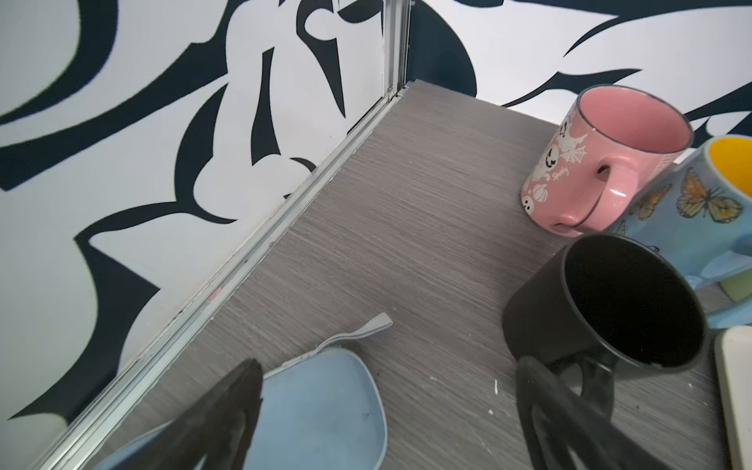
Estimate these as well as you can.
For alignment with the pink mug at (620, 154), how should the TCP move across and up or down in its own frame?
18.1cm right, 4.3cm up
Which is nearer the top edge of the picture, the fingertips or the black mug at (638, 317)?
the black mug at (638, 317)
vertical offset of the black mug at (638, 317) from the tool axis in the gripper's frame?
5.3cm down
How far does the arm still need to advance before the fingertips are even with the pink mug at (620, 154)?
approx. 13.7cm
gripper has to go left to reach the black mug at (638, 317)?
no
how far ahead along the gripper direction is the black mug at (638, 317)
approx. 7.7cm
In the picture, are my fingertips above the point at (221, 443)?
yes
